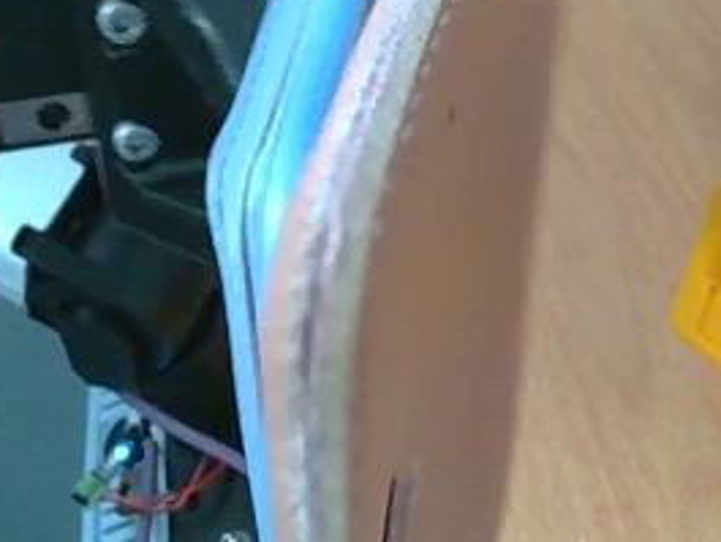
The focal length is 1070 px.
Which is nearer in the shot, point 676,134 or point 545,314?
point 545,314

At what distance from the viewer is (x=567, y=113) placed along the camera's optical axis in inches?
22.59

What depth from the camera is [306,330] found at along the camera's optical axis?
2.33 inches

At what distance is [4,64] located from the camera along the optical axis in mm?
177

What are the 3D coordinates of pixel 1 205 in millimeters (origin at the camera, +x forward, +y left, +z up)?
(416, 141, 26)

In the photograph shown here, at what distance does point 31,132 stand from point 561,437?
0.314m

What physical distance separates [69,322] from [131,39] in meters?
0.295

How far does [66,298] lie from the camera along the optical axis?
424 mm

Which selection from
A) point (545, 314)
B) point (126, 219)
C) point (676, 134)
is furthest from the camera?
point (676, 134)

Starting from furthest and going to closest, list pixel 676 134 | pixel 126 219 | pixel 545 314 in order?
1. pixel 676 134
2. pixel 545 314
3. pixel 126 219

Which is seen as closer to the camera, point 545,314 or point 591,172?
point 545,314

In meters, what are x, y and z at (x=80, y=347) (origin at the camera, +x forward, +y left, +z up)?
(0.442, 0.117, -0.032)

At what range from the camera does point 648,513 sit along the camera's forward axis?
16.41 inches

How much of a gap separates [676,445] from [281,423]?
0.397 meters

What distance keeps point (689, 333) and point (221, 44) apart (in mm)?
334

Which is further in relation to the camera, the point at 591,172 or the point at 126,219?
the point at 591,172

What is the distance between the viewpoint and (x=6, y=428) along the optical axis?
59.6 centimetres

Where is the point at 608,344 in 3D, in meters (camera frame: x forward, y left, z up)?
(0.473, -0.108, -0.032)

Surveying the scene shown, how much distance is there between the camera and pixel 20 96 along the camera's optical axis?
0.183 meters

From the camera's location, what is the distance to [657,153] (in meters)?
0.529

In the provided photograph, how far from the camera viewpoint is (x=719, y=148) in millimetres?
514

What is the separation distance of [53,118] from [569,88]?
1.419 ft
